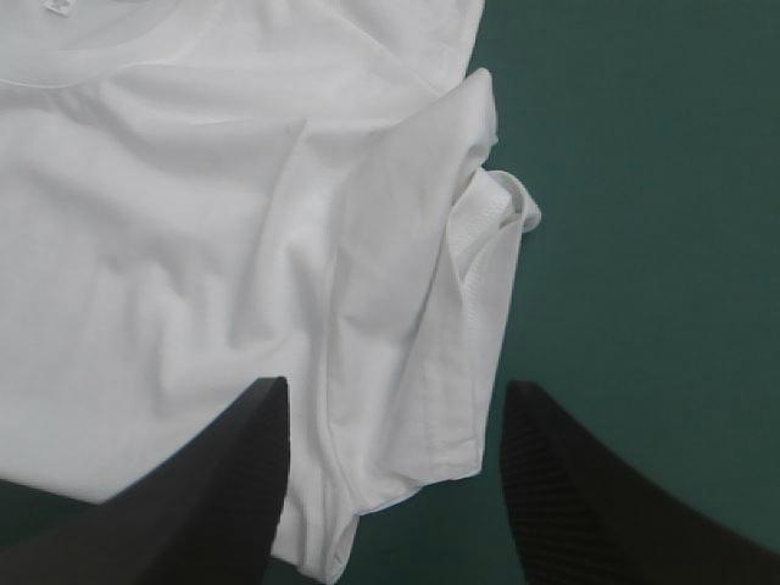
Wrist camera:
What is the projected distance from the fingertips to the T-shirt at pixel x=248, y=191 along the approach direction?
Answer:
21.4 centimeters
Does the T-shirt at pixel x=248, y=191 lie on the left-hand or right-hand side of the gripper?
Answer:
left
